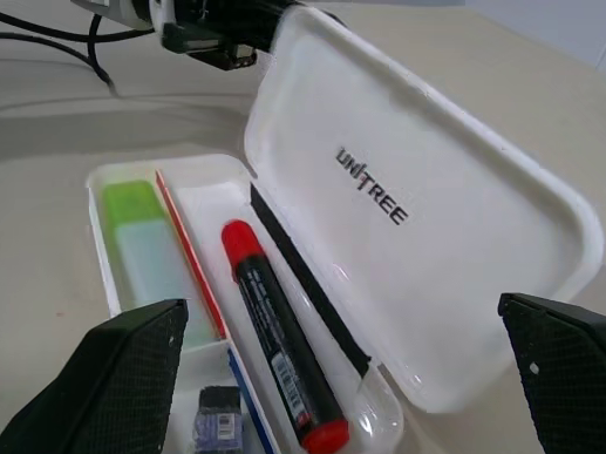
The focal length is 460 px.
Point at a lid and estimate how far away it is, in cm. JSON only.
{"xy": [416, 216], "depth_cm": 18.4}
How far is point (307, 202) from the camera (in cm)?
23.7
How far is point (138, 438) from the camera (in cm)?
7.4
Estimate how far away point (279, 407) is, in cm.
18.1
